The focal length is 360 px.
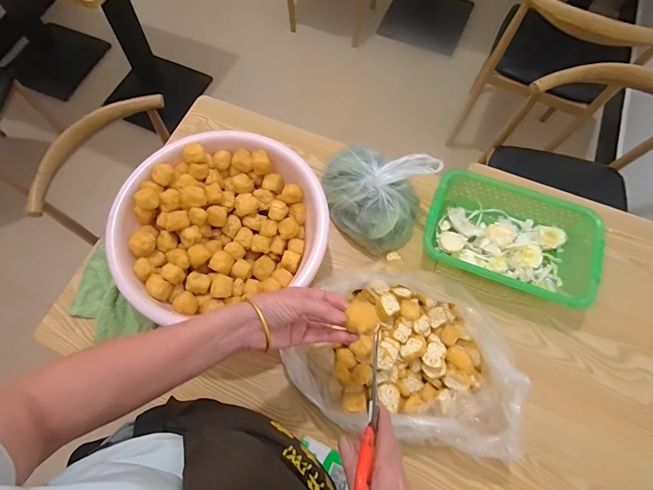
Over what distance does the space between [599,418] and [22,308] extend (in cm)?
154.1

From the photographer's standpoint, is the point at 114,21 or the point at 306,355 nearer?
the point at 306,355

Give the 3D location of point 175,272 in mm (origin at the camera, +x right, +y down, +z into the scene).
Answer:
(-240, 43, 550)

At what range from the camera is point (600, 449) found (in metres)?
0.600

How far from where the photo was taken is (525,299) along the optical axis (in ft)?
2.193

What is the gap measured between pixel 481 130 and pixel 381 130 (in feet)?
1.957

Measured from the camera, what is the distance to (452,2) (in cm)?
183.0

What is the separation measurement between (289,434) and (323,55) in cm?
173.4

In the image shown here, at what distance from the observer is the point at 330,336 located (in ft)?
1.380

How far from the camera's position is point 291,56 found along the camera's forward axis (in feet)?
5.507

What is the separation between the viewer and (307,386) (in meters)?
0.537

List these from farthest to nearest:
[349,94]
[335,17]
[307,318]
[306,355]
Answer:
[349,94]
[335,17]
[306,355]
[307,318]

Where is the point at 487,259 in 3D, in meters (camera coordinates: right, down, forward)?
(0.277, 0.025, 0.672)

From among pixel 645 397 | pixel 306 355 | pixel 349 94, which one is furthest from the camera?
pixel 349 94

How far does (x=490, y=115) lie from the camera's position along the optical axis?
152.7 centimetres

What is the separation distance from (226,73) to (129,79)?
46.1 cm

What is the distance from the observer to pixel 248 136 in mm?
606

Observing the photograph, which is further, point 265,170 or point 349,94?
point 349,94

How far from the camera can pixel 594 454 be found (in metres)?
0.598

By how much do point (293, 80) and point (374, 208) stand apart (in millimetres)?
1334

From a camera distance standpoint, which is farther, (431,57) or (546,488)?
(431,57)

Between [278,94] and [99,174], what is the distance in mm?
950

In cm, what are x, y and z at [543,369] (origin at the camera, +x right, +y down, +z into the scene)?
(34.8, 20.2, 63.6)
